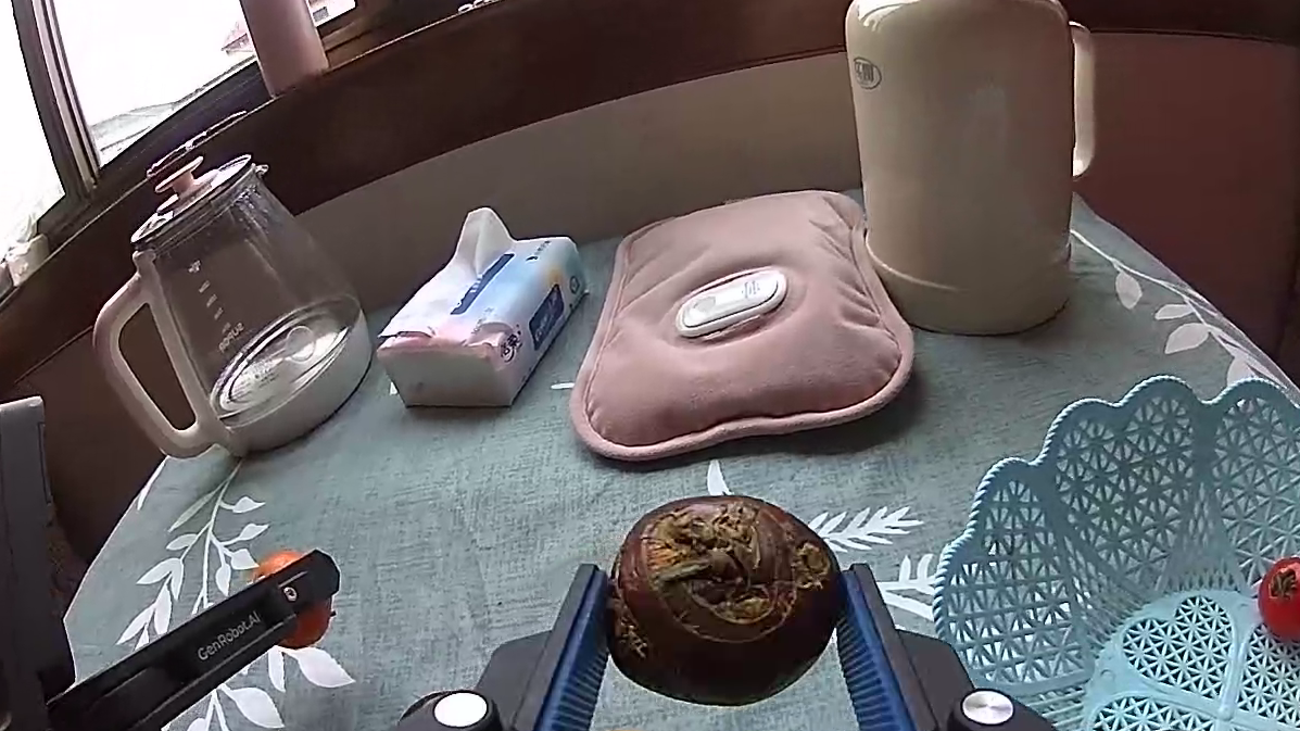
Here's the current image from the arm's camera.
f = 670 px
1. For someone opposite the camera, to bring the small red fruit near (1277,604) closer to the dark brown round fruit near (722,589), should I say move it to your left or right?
Right
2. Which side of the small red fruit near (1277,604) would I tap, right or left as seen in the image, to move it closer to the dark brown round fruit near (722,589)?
Right
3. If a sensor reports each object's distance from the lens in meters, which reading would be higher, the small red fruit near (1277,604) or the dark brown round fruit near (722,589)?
The small red fruit
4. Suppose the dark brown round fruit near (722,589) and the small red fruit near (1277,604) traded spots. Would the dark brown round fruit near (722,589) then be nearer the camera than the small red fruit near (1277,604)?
No
